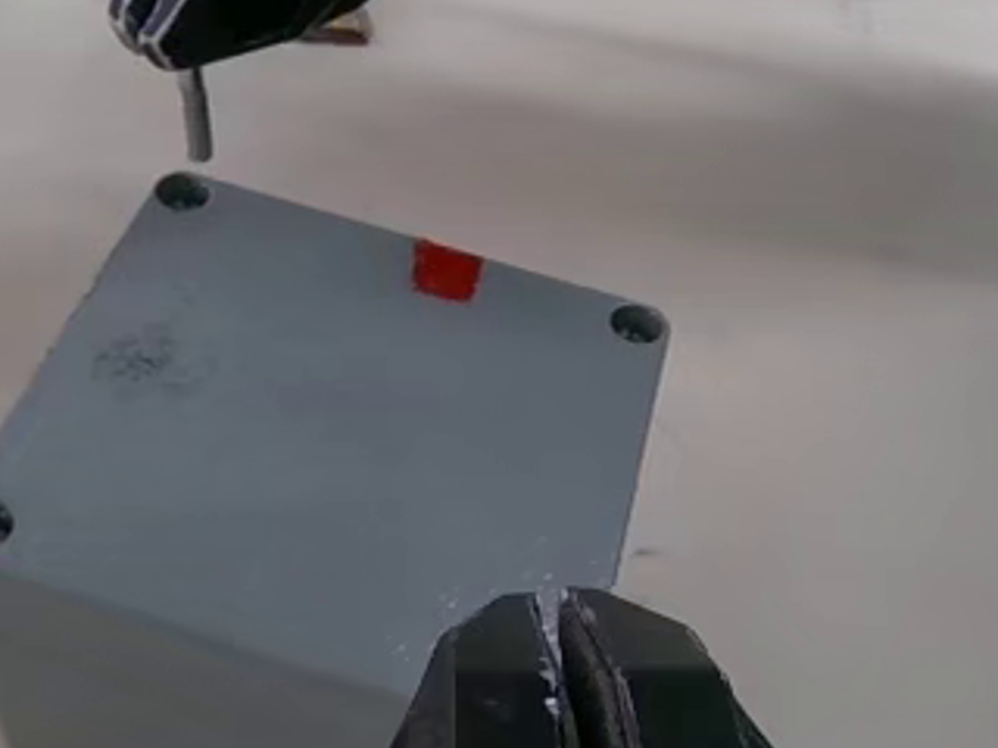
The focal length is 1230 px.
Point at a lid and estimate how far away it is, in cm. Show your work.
Location: (294, 431)
Edge pixels: (46, 362), (620, 530)
Apparent size = sqrt((620 - 46)^2 + (530 - 362)^2) = 598 px
Physical size ≈ 7.3 cm
Depth = focal length * physical size / apparent size = 1230 * 7.3 / 598 = 15.0 cm
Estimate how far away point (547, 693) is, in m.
0.077
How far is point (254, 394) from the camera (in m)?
0.152
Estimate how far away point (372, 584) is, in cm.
13.8
